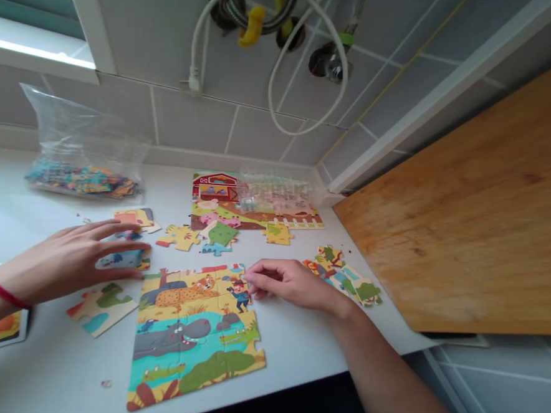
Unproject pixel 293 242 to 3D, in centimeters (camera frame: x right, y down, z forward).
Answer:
(3.8, 10.2, 42.2)

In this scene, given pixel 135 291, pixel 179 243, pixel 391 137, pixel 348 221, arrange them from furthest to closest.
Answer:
pixel 348 221, pixel 391 137, pixel 179 243, pixel 135 291

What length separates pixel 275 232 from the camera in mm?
420

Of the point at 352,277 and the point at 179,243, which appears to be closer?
the point at 179,243

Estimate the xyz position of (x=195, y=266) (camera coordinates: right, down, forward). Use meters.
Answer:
(-0.135, 0.132, 0.314)

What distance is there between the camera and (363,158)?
419 mm

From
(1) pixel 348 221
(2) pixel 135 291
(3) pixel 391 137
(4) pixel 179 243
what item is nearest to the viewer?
(2) pixel 135 291

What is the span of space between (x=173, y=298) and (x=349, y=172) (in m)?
0.457

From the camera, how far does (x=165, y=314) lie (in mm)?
253

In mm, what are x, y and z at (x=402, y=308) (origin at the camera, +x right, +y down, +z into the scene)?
(237, 255, 389)

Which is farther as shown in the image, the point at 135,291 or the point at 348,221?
the point at 348,221

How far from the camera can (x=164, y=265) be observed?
0.981 ft

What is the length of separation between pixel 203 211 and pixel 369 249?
0.383 metres

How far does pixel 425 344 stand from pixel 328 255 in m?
0.237

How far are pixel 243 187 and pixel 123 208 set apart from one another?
25.4cm

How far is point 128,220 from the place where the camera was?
1.047 ft

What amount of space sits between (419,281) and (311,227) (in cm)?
23.0

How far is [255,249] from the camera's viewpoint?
37.8 centimetres

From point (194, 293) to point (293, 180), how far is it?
1.101ft

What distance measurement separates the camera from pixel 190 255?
32.5 centimetres

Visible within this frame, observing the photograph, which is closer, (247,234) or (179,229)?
(179,229)

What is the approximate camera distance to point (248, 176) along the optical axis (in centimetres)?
47.5

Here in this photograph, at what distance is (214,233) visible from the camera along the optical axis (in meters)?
0.365
